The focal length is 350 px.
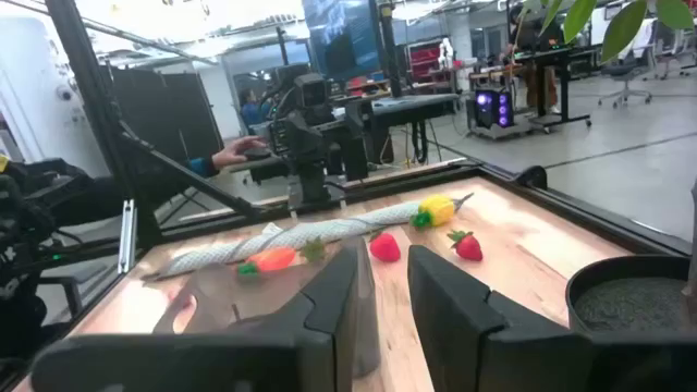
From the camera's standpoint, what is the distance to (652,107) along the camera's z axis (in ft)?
15.487

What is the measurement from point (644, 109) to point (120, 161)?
604.2 cm

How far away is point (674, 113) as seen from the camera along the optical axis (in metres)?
4.190

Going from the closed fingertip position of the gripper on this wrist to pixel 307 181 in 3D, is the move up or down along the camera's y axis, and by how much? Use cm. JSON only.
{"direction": "up", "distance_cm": 5.5}

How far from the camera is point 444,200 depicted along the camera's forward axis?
57.4cm

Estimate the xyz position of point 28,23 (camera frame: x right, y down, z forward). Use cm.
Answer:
(-310.5, -169.4, 340.2)

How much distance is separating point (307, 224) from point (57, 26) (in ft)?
1.827

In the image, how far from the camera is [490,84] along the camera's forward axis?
498.4 centimetres

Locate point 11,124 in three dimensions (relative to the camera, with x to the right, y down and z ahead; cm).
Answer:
(-313.1, -68.2, 324.6)

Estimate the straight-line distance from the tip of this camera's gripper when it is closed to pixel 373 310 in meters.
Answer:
0.206

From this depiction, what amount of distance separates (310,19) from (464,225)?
3.681 ft

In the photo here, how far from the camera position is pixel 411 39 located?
5.211 metres

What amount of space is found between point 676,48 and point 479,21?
9.137 ft

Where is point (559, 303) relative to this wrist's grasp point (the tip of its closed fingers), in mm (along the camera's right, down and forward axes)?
(202, 88, 246)

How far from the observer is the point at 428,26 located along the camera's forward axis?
16.909ft

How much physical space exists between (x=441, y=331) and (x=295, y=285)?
380mm

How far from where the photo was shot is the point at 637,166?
2.903 meters

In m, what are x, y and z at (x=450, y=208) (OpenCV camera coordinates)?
(0.163, 0.017, 0.573)

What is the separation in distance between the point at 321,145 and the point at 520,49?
15.700 feet

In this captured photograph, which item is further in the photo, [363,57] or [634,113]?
[634,113]

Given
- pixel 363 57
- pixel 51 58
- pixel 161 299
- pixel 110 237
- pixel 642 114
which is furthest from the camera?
pixel 642 114

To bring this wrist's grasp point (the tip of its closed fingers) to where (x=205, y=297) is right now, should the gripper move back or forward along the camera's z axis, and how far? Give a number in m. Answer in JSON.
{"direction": "forward", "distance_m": 0.280}

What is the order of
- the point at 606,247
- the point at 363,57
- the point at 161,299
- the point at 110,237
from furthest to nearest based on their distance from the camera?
the point at 363,57 → the point at 110,237 → the point at 161,299 → the point at 606,247

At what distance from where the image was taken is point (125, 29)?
4410 mm

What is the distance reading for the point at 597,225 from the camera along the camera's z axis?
0.468 m

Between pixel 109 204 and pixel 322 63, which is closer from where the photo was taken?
pixel 109 204
